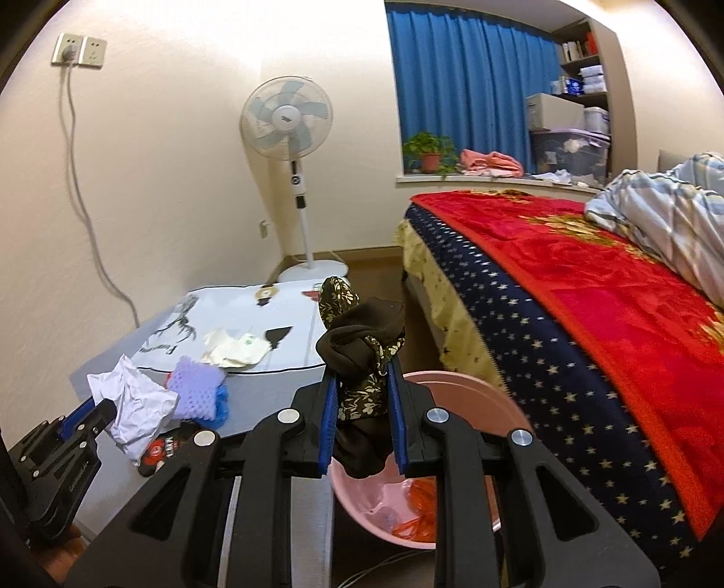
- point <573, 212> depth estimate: 75.5 cm
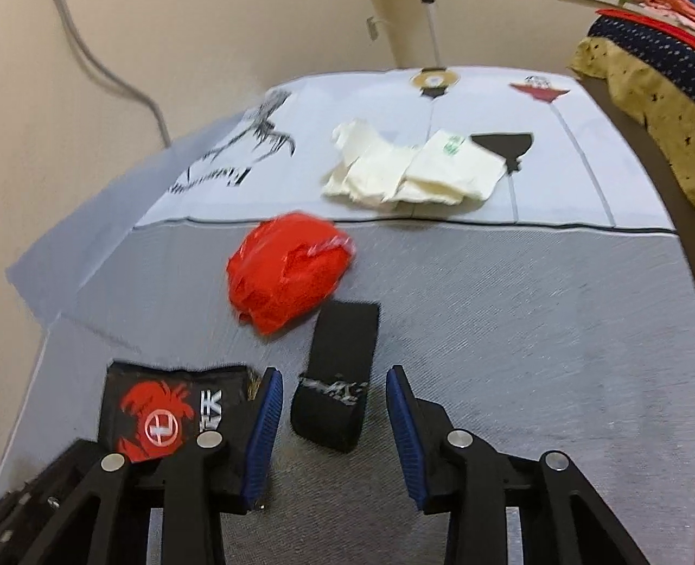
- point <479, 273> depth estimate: 16.3 cm
